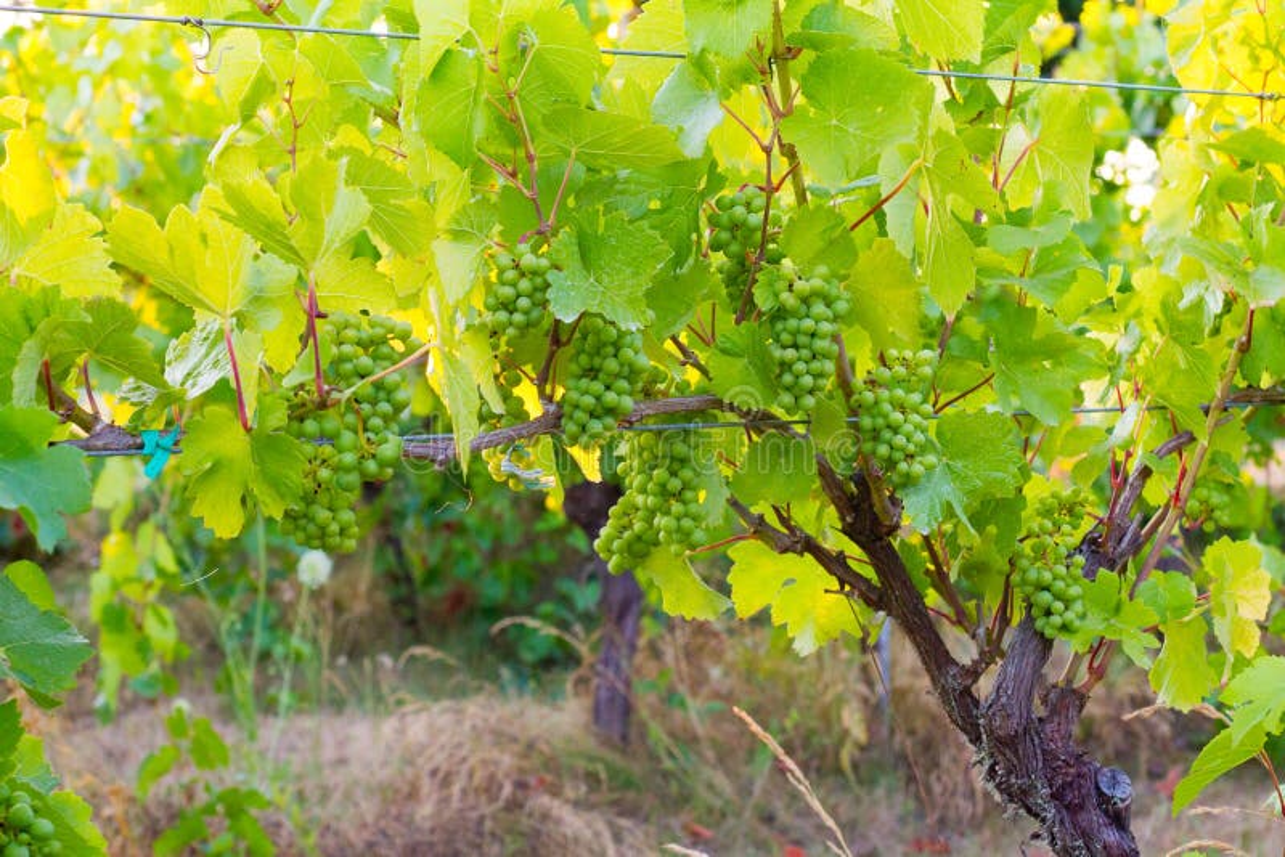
- If I drew a straight line from the green grape at pixel (349, 430) to the red vine stem at pixel (314, 341), how long would it be?
(A) 0.40 metres
(B) 0.23 metres
(C) 0.13 metres
(D) 0.08 metres
- (D) 0.08 metres
- Estimate the camera's range to the grape leaf at pixel (855, 113).
(A) 2.77 metres
(B) 1.39 metres
- (B) 1.39 metres
- Please report the distance between the lens and the red vine stem at pixel (314, 341).
(A) 1.36 metres
(B) 0.63 metres
- (A) 1.36 metres
- For this image, is pixel (58, 255) less than 3.4 metres away from the camera?
(A) No
(B) Yes
- (B) Yes
